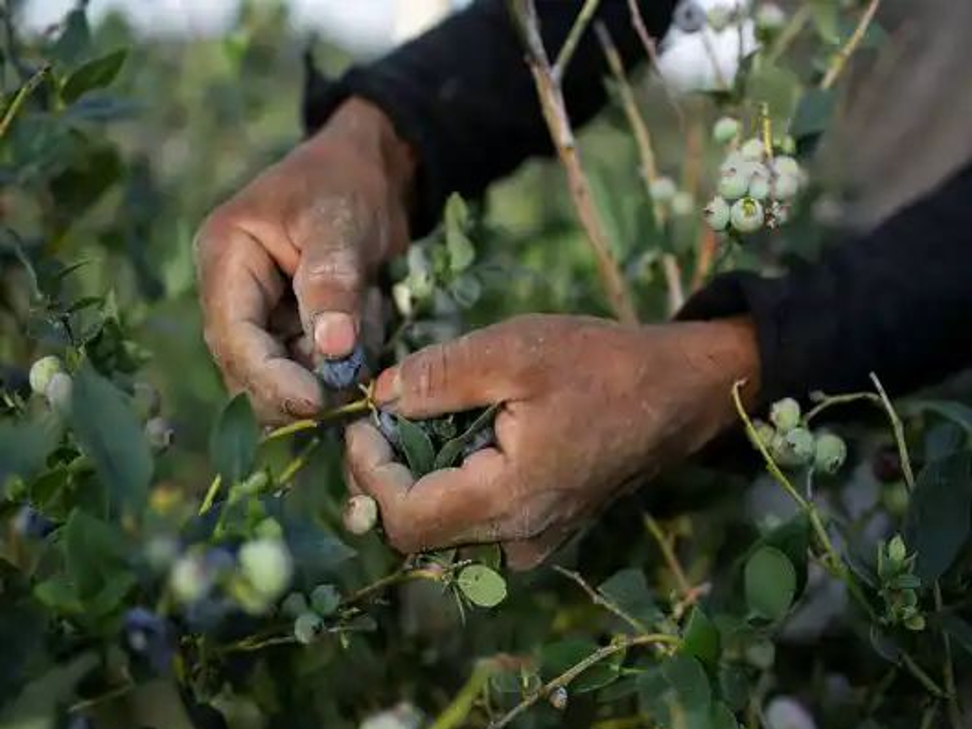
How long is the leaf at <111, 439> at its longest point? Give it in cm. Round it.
about 4 centimetres

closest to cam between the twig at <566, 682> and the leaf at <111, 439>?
the leaf

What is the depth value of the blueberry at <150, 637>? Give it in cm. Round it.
about 59 centimetres

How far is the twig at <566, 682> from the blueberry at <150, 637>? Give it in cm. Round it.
about 14 centimetres

